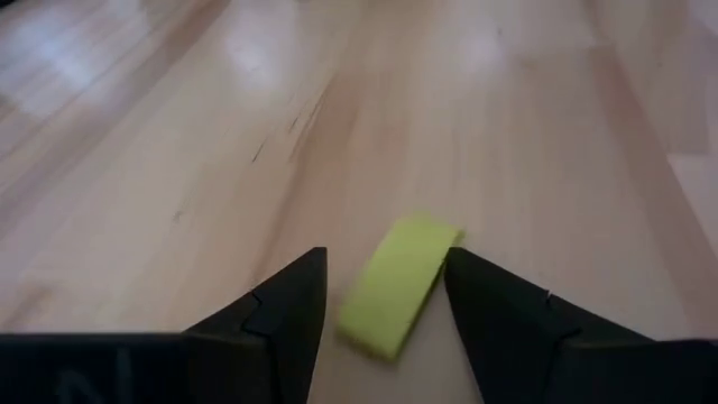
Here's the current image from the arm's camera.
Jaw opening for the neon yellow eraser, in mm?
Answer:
Approx. 21 millimeters
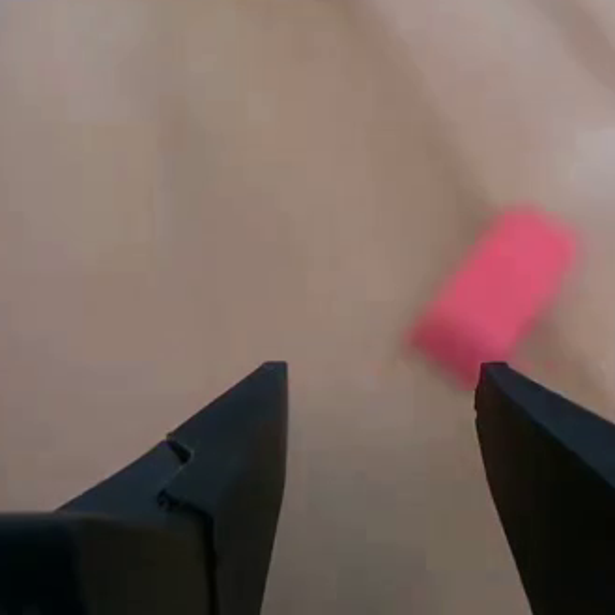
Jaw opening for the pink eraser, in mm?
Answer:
Approx. 21 millimeters
